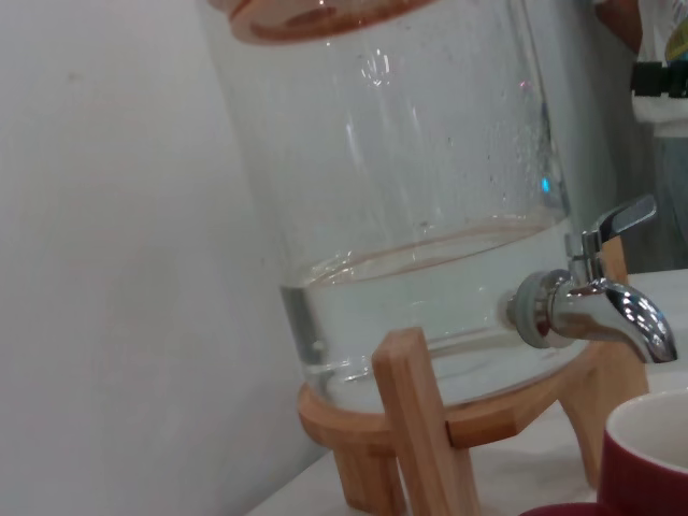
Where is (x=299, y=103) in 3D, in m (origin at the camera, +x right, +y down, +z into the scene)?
(-0.016, -0.067, 0.280)

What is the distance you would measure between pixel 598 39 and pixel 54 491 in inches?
39.59

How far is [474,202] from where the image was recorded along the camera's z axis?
26.9 cm

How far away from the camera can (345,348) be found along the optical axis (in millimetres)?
289

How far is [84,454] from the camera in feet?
1.239

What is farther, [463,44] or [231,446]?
[231,446]

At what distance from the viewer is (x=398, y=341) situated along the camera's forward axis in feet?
0.811

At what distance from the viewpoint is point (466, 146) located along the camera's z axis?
0.876 ft

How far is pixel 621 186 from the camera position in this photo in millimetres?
1039

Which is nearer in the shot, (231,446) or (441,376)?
(441,376)

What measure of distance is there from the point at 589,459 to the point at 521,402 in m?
0.130

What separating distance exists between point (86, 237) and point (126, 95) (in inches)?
3.74

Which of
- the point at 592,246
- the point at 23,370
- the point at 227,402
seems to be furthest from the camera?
the point at 227,402

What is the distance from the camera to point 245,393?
470 mm

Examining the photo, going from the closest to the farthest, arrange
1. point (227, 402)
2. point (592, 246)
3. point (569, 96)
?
point (592, 246) < point (227, 402) < point (569, 96)

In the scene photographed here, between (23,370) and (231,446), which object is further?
(231,446)

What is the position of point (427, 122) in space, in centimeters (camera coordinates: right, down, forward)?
(3.7, -5.6, 26.6)

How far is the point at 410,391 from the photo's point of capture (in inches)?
9.28

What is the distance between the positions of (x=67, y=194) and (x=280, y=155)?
6.13 inches

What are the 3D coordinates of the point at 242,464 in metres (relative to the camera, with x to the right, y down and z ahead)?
(-0.066, 0.144, 0.463)

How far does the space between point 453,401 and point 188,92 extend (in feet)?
0.946

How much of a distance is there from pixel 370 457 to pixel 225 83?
18.1 centimetres

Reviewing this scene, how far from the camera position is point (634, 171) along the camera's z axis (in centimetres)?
100.6
